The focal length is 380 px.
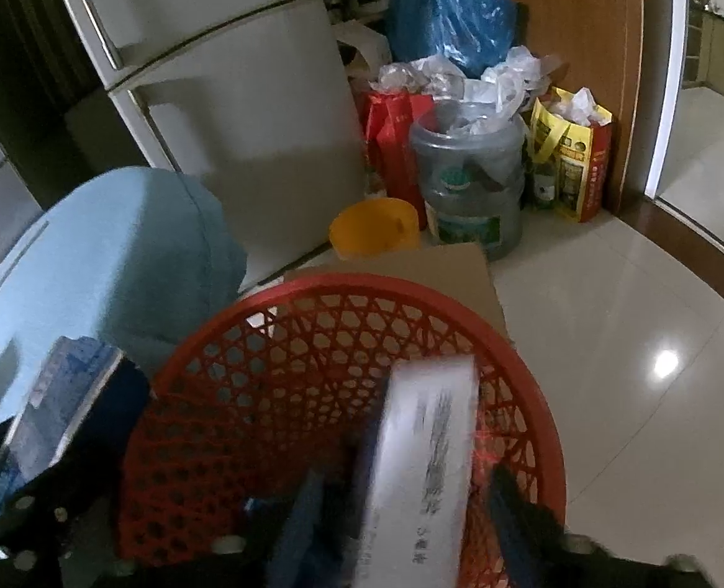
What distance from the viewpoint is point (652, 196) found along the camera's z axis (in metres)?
1.04

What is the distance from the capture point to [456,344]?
21.9cm

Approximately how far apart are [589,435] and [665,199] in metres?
1.01

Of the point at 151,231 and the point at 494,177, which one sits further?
the point at 494,177

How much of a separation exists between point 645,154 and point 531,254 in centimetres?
55.7

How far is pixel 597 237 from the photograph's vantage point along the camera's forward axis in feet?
3.19

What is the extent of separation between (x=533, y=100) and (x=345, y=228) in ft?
2.17

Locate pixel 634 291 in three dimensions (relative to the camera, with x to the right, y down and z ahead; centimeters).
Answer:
(71.7, -4.2, 83.3)

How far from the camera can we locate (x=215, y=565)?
2.32 inches

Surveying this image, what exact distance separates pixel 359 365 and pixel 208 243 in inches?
6.87

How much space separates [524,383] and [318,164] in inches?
37.42

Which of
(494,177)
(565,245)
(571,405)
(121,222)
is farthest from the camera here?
(565,245)

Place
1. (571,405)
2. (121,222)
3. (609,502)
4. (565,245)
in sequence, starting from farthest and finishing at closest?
(565,245) > (571,405) > (609,502) > (121,222)

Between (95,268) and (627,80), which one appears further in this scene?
(627,80)

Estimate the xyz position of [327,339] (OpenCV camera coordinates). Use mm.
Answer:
(-25, 33, 278)

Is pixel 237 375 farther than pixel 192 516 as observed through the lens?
Yes

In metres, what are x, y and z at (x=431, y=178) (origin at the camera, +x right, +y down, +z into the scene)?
(0.163, -0.285, 0.894)

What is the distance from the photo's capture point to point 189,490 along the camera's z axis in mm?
218

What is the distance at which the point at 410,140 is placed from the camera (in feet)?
2.87

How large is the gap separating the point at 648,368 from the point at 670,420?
0.14m

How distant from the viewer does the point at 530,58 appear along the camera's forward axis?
0.88 m

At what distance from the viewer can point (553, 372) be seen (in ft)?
2.42

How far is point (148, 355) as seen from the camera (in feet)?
0.74
